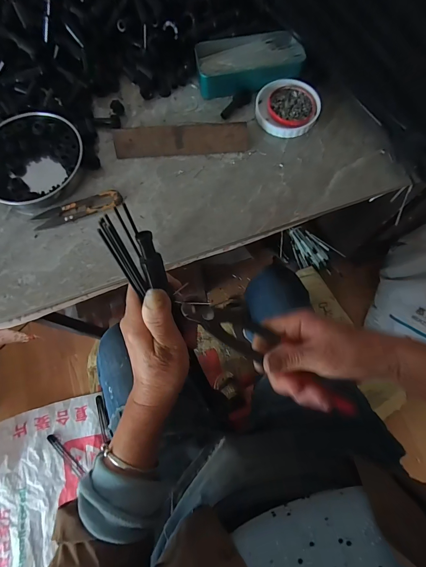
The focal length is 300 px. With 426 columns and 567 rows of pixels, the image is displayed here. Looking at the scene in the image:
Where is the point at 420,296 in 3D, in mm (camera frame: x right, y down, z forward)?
(640, 41, 926)

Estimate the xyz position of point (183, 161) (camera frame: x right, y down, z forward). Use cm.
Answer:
(-4.1, -17.1, 42.3)

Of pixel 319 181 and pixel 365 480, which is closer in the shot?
pixel 365 480

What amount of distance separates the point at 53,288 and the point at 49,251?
0.051 m

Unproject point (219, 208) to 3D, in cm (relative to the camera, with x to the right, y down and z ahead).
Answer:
(0.9, -9.9, 39.5)

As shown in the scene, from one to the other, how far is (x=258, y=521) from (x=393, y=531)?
112mm

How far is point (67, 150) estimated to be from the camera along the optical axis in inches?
16.53

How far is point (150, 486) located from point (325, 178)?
41.2 centimetres

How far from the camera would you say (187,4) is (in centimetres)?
44.6

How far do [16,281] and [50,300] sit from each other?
5.4cm

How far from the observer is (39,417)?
3.446 feet

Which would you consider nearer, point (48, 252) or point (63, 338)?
point (48, 252)

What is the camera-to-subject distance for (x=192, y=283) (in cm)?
73.4

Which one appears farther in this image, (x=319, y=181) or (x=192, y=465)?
(x=192, y=465)

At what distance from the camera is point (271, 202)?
0.397m

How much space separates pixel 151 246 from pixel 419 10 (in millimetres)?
456

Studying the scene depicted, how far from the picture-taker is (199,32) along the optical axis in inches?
17.61

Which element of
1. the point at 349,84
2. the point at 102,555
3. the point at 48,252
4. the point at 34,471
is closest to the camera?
the point at 102,555

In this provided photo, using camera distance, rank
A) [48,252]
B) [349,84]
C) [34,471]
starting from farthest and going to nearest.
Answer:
1. [34,471]
2. [349,84]
3. [48,252]

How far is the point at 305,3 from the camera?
426 millimetres

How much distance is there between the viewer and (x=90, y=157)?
427mm

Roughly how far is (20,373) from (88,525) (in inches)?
43.02

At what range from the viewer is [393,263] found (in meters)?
1.007
